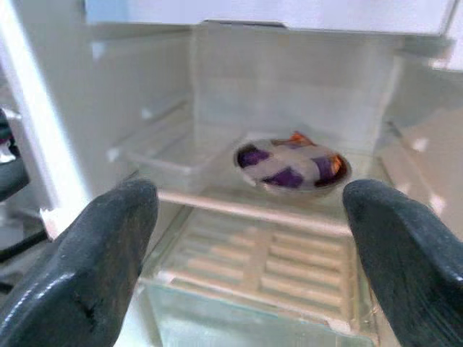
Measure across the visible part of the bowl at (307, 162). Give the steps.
Actual size ≈ 16.2 cm
Edge pixels: (235, 165), (347, 161)
Apparent size = √((347 - 235)² + (165 - 161)²) = 112 px
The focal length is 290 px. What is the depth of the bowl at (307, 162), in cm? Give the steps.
Depth = focal length · actual size / apparent size = 290 · 16.2 / 112 = 41.9 cm
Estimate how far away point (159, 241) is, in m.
0.533
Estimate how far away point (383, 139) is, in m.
0.494
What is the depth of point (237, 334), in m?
0.502
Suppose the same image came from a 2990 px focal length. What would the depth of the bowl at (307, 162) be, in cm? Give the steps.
Depth = focal length · actual size / apparent size = 2990 · 16.2 / 112 = 432.5 cm
